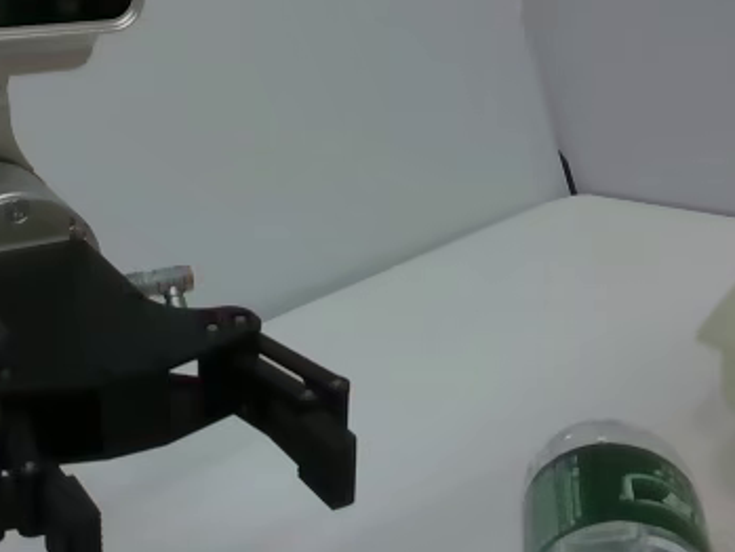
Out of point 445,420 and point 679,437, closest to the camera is point 679,437.
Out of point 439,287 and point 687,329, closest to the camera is point 687,329.
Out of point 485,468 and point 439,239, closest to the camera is point 485,468.
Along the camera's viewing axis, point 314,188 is 92.9cm out.
